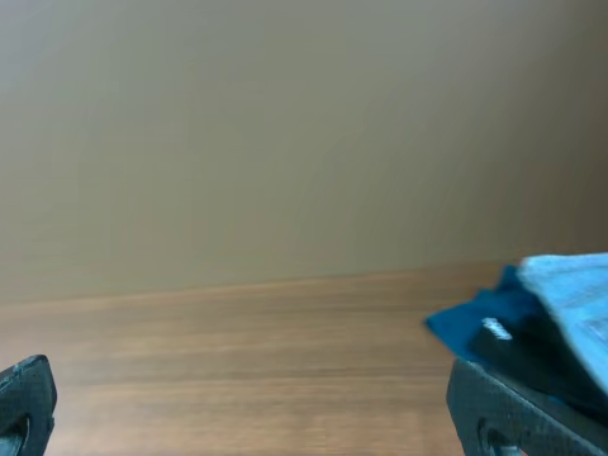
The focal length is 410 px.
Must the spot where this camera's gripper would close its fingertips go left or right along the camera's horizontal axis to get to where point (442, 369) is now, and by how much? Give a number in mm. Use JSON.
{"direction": "right", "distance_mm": 147}

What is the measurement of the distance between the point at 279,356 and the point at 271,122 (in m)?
0.311

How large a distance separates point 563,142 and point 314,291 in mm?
388

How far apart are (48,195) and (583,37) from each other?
0.766 meters

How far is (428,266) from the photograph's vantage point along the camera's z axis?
642 mm

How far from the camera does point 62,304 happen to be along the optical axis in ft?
2.148

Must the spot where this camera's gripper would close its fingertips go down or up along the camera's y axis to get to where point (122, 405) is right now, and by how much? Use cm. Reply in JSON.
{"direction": "down", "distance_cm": 15.2}

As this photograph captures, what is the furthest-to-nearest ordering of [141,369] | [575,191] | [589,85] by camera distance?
[575,191] > [589,85] > [141,369]

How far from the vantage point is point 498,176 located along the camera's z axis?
0.595 metres

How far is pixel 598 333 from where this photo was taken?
0.365m

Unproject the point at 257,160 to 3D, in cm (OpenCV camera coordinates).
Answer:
(-6.8, -9.7, 58.8)

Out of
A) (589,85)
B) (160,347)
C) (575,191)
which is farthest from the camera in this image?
(575,191)

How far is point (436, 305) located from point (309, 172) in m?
0.244

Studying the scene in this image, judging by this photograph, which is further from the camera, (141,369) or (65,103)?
(65,103)

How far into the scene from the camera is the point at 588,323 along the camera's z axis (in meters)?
0.377

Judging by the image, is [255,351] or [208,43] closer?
[255,351]

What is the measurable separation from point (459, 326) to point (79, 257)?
57.0 centimetres

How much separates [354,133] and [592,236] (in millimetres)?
369

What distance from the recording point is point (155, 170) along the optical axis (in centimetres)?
59.2

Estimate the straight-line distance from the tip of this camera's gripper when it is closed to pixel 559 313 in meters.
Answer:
0.390

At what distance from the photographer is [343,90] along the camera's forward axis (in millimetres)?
556

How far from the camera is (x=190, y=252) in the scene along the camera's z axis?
63.8 centimetres

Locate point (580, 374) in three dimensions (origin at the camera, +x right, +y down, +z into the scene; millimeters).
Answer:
(231, 123, 369)

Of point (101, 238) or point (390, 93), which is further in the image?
point (101, 238)

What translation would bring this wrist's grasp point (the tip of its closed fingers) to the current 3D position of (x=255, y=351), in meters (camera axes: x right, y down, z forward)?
(-0.048, 0.111, 0.386)

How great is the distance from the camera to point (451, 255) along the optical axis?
2.085 ft

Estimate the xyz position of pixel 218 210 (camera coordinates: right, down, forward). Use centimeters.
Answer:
(-13.0, -2.6, 61.4)
